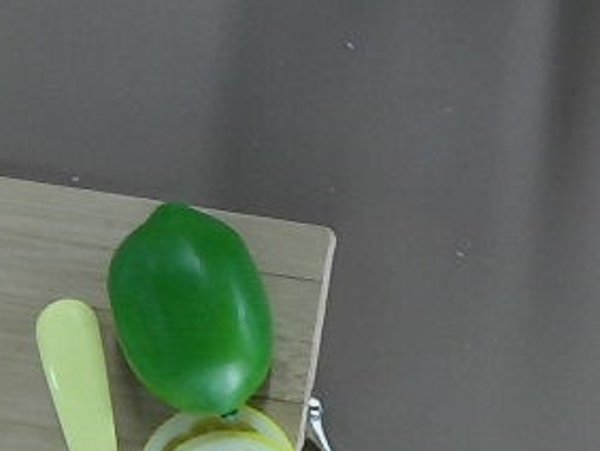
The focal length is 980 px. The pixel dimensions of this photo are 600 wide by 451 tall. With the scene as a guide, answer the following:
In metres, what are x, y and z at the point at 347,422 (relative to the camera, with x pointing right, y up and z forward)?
(0.018, -0.074, 0.370)

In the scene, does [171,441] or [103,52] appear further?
[103,52]

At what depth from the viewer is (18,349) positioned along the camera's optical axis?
1.213 feet

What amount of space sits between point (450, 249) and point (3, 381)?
0.557ft

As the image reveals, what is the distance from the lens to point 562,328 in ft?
1.203

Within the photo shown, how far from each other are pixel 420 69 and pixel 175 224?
4.66 inches

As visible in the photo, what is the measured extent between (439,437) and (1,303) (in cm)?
16.8

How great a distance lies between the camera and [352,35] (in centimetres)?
38.7

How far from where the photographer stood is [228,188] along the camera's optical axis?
0.385m

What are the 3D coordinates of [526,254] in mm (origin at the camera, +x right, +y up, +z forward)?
(87, -11, 371)

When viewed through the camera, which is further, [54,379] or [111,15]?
[111,15]

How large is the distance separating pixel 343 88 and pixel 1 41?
0.134 meters

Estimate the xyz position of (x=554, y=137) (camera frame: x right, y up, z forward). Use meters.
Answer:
(0.099, 0.035, 0.375)

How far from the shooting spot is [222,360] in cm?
32.0

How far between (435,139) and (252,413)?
0.125 meters

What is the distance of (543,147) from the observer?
1.230 ft

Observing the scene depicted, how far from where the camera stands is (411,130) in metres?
0.380

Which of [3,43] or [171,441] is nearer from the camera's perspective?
[171,441]

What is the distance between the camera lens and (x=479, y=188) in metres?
0.375

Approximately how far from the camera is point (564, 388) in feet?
1.195
